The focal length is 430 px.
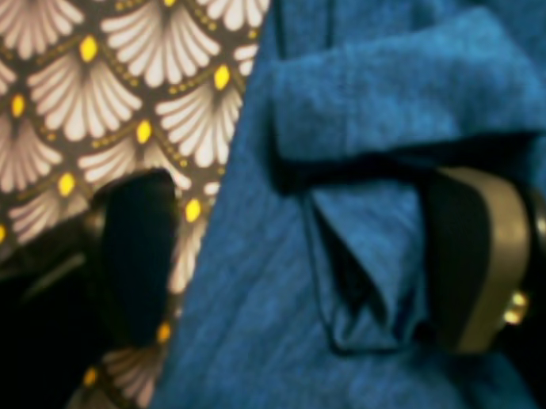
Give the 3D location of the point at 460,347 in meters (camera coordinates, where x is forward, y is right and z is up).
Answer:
(0.080, 0.037, -0.028)

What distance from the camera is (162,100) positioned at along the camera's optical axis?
13.1 centimetres

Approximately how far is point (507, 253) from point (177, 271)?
96 mm

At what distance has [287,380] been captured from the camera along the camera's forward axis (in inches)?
4.47

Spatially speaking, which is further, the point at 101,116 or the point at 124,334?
the point at 101,116

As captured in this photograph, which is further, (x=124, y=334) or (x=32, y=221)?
(x=32, y=221)

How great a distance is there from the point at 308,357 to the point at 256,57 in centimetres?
8.5

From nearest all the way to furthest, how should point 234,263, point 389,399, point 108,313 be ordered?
point 108,313, point 389,399, point 234,263

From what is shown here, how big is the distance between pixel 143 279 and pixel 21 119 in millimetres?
78

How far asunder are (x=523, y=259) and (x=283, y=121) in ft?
0.188

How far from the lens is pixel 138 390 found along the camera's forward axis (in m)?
0.140

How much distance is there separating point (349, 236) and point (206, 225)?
5.1cm

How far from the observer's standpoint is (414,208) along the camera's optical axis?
100mm

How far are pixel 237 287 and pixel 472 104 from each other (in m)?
0.078

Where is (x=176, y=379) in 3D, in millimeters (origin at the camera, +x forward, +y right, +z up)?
(130, -29, -53)

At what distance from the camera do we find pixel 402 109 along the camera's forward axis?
0.094 meters

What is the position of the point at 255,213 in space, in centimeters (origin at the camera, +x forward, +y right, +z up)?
(12.5, -0.5, -0.3)

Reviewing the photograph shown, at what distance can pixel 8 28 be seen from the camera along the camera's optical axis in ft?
0.442

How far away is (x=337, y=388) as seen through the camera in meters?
0.107

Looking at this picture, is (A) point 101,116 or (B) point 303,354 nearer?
(B) point 303,354

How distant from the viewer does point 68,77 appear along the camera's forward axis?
134mm

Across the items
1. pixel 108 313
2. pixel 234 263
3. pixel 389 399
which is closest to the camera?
pixel 108 313

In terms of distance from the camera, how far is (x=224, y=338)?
126 millimetres
